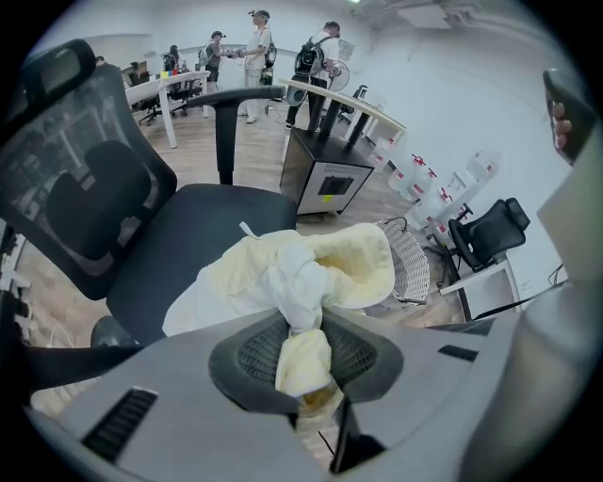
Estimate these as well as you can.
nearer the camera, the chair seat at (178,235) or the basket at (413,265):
chair seat
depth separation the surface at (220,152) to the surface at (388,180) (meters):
1.745
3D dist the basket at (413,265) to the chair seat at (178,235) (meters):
1.202
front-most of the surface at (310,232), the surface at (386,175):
surface at (310,232)
